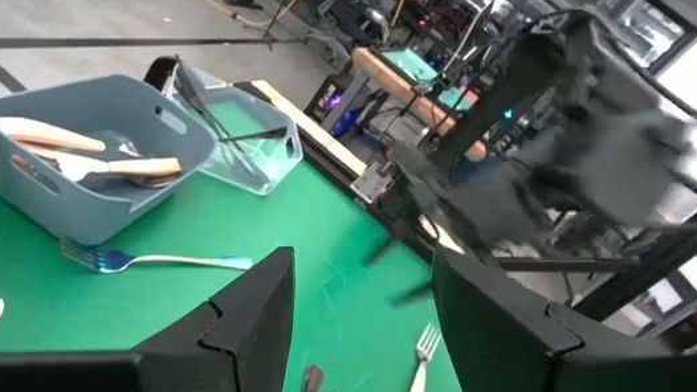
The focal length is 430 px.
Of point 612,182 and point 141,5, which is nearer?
point 612,182

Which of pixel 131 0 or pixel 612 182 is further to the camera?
pixel 131 0

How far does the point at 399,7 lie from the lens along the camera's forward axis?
14.263ft

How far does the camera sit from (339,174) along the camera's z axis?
2.641 ft

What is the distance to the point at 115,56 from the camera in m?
2.291

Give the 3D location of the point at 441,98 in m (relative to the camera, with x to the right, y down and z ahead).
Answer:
(0.464, -0.490, 2.182)

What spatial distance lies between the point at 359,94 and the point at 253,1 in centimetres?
305.5

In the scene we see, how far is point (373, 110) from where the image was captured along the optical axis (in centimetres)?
305.8

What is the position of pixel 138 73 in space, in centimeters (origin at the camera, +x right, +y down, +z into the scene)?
(-116.9, -68.1, 230.5)

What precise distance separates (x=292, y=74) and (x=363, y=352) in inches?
141.03

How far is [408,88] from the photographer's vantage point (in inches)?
80.28

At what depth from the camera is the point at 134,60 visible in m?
2.385

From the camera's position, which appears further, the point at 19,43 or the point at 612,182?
the point at 19,43

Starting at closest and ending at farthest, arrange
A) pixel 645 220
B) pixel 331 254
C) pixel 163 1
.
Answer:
pixel 645 220
pixel 331 254
pixel 163 1

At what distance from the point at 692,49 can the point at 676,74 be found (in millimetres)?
250

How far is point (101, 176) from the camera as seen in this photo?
0.420 metres

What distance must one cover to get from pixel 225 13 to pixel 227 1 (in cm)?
34.7

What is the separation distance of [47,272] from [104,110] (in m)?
0.216

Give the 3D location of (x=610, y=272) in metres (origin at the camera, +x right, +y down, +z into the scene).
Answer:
(0.417, 0.122, 0.708)

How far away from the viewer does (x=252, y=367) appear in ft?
0.217

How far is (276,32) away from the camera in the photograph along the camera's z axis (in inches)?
175.23

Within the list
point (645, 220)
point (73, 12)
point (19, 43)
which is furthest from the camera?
point (73, 12)

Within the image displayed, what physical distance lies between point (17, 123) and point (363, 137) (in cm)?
267.6
